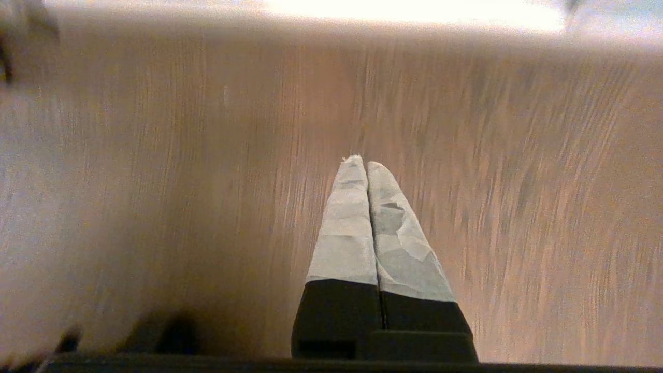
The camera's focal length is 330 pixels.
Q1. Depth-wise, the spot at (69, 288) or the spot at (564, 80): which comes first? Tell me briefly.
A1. The closer one is the spot at (564, 80).

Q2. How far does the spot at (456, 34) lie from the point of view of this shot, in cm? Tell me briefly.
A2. The camera is 52.5 centimetres from the spot at (456, 34).

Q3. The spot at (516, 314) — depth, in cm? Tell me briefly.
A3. 59.0 centimetres or so.

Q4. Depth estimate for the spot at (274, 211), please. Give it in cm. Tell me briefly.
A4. Close to 60.7 centimetres.

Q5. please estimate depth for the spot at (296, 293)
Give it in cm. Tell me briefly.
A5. Approximately 61.5 centimetres.

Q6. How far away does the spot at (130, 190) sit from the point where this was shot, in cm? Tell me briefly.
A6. Its depth is about 62.5 centimetres.

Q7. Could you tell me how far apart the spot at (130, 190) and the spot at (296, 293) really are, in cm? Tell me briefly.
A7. It comes to 36.8 centimetres.

